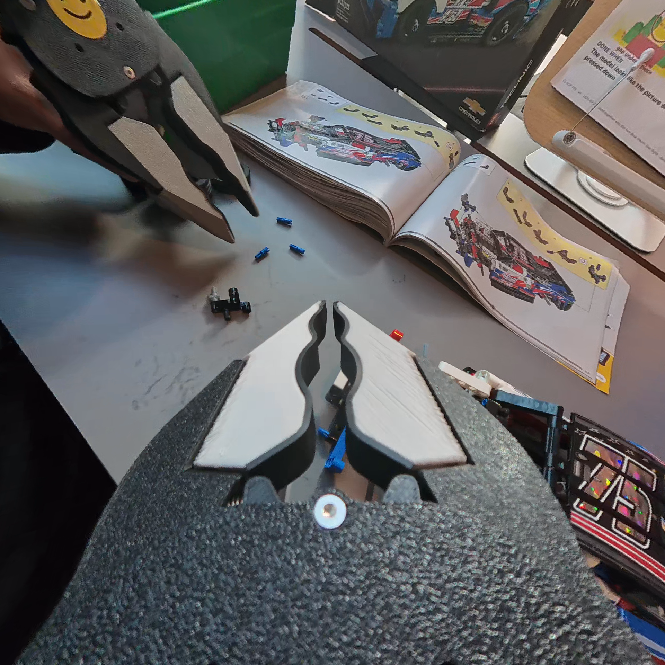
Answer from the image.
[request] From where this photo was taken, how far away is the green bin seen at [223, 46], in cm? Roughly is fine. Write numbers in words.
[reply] thirty centimetres
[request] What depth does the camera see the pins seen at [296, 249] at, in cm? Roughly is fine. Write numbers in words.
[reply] twenty-eight centimetres
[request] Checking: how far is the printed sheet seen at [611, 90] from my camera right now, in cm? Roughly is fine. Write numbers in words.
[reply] thirty-two centimetres
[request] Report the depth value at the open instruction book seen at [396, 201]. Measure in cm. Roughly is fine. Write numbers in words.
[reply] twenty-nine centimetres
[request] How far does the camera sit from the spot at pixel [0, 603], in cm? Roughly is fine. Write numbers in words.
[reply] seventeen centimetres
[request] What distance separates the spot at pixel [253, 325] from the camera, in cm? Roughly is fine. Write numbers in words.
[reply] twenty-four centimetres
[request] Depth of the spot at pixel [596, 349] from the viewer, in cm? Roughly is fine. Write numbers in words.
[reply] thirty centimetres
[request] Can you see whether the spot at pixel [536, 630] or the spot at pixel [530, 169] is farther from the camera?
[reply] the spot at pixel [530, 169]
